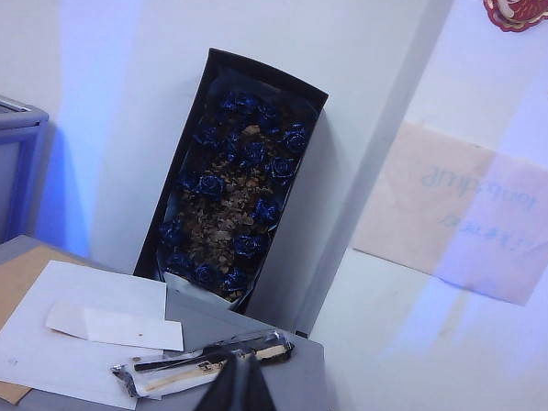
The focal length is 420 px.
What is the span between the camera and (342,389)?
0.727m

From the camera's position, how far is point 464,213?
0.630 meters

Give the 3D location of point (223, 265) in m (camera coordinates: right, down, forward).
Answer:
(-0.088, 0.105, 0.732)

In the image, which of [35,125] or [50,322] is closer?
[50,322]

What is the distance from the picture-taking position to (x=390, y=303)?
679mm

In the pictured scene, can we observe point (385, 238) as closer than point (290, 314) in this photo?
Yes

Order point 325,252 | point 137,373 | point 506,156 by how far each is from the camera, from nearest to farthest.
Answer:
point 137,373 < point 506,156 < point 325,252

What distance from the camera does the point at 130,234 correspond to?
0.886 meters

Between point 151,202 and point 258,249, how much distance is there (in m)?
0.272

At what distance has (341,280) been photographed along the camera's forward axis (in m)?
0.678

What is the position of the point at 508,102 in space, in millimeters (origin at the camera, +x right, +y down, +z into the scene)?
(333, -147, 588)

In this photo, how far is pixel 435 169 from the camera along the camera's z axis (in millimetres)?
619

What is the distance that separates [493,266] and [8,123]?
32.23 inches

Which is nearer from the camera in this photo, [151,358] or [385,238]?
[151,358]

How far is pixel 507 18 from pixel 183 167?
542 millimetres

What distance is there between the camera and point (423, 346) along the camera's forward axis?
69.5cm

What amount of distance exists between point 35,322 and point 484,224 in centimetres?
60.3

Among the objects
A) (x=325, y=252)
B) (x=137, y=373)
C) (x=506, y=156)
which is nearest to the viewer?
(x=137, y=373)

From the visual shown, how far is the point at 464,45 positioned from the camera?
577 mm

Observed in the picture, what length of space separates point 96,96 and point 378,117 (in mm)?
545

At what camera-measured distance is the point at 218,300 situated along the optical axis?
2.363 feet

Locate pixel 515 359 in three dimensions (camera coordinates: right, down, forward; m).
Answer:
(0.398, 0.254, 0.689)

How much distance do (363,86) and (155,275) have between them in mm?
512
